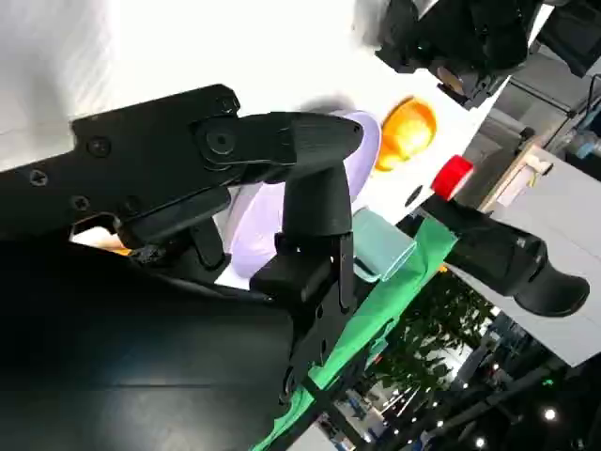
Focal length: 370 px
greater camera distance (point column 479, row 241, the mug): point column 479, row 241
